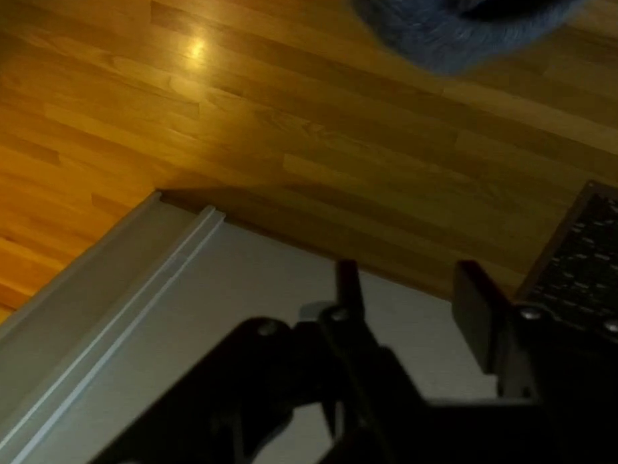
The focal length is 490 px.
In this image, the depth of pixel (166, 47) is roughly 133.8 centimetres.
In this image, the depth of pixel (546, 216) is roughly 128.3 centimetres.
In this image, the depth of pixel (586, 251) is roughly 130.1 centimetres.
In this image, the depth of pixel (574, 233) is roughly 128.4 centimetres.
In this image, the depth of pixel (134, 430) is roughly 8.8 centimetres.
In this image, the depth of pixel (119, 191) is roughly 170.1 centimetres.
